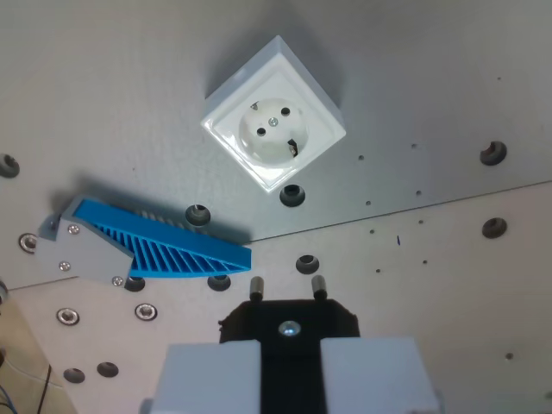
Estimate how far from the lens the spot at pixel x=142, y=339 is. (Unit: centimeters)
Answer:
42.6 cm
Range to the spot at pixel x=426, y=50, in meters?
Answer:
0.323 m
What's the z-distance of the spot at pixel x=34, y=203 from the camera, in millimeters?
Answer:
366 mm
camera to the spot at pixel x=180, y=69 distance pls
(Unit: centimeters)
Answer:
32.4 cm
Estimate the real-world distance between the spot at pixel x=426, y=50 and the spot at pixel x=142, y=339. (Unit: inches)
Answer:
11.9 in
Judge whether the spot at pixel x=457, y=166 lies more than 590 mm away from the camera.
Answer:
no
